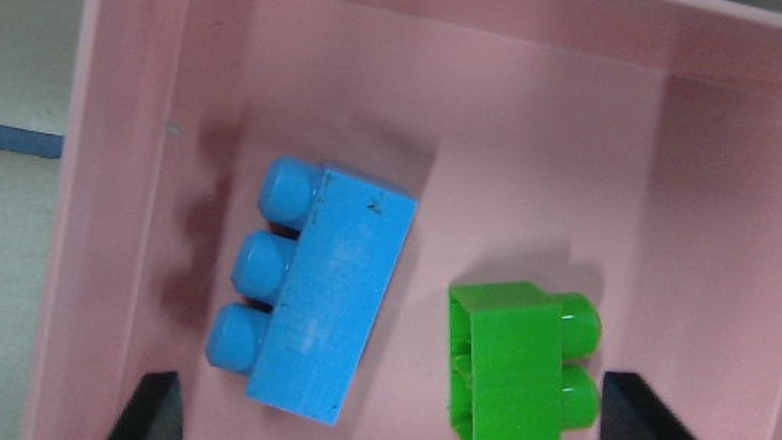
To align with the stationary gripper, must the blue block seen at x=320, y=283 move right? True or false?
true
Horizontal direction for moving the blue block seen at x=320, y=283 to the box seen at x=598, y=134? (left/right)
right
To place the box seen at x=598, y=134 at the blue block seen at x=320, y=283, would a person move it down or up in the picture?
down
